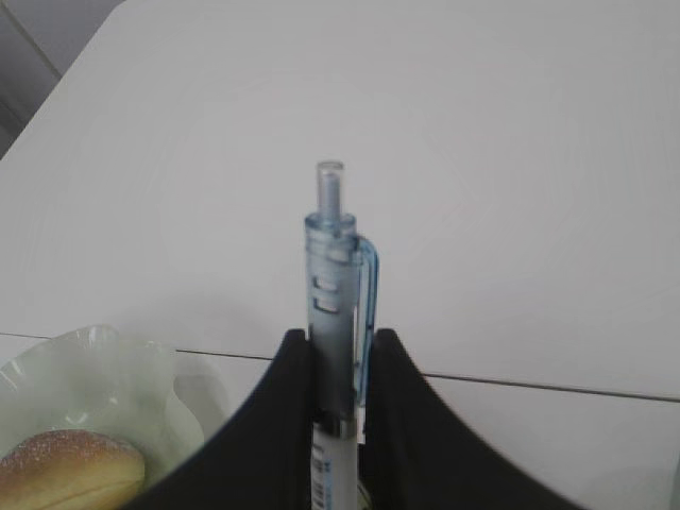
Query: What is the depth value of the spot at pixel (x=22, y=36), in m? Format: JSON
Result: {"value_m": 1.086}
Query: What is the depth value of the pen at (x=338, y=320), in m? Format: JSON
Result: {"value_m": 0.107}
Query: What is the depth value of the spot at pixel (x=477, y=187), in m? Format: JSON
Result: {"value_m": 0.437}
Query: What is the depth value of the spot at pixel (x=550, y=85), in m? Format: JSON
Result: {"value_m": 0.482}
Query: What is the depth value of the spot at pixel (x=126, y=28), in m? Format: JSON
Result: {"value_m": 0.839}
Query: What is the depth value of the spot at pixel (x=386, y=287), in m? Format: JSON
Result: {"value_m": 0.406}
